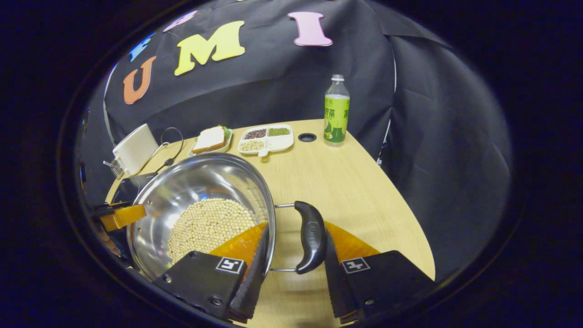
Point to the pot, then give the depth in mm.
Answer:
(205, 187), 235 mm

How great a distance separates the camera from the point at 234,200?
227 mm

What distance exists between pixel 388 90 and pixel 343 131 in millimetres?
548

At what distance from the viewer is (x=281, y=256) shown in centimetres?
17.4

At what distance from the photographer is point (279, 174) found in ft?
1.037

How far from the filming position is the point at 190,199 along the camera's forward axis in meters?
0.227

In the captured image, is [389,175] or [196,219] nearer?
[196,219]

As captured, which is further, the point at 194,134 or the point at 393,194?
the point at 194,134

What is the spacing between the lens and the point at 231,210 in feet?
0.701

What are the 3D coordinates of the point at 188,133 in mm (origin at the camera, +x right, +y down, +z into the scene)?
(-554, -206, 617)

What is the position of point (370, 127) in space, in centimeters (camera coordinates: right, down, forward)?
(43.5, -25.1, 70.1)

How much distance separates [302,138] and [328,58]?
47.9cm

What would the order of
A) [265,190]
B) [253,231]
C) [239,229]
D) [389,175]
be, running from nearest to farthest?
1. [253,231]
2. [265,190]
3. [239,229]
4. [389,175]

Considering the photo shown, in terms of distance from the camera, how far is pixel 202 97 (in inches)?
20.45

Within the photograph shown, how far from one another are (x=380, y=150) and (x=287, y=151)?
0.730 m

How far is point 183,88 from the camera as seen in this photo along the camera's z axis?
459 mm

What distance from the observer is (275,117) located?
665 millimetres

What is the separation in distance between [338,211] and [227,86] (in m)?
0.685
